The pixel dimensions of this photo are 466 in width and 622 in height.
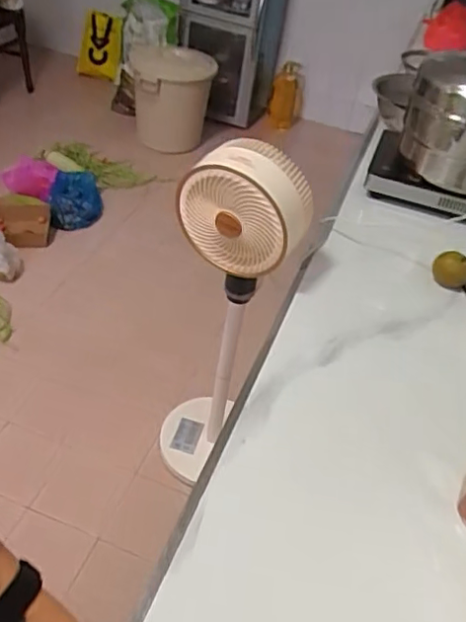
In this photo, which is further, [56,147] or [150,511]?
[56,147]

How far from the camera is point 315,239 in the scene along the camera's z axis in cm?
123.6

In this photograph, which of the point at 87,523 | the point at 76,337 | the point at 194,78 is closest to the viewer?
the point at 87,523

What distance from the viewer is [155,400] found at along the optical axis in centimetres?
176.3

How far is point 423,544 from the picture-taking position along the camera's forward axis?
2.712 ft

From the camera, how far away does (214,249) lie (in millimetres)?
1111

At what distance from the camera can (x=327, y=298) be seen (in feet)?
3.633

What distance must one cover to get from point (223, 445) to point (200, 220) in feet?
1.387

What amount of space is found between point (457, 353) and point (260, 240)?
39.4cm

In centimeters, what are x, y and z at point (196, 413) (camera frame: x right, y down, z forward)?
(-10.3, 29.1, 170.3)

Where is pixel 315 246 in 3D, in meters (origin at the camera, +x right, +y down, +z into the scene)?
(0.167, -0.132, 1.209)

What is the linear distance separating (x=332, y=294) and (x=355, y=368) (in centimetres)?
19.1

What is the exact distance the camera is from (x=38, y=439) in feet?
5.348

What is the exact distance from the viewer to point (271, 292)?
1.280 m

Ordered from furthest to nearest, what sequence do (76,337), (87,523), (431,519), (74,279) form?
(74,279) > (76,337) > (87,523) > (431,519)

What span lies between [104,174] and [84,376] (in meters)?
1.063

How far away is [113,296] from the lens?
6.933ft

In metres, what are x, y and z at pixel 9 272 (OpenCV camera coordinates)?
(-0.755, -0.132, 1.999)

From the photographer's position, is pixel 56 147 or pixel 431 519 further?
pixel 56 147

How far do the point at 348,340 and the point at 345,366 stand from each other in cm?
6.0

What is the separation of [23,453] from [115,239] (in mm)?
948

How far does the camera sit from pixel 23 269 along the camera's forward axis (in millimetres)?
2057

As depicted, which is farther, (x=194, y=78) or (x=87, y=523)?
(x=194, y=78)
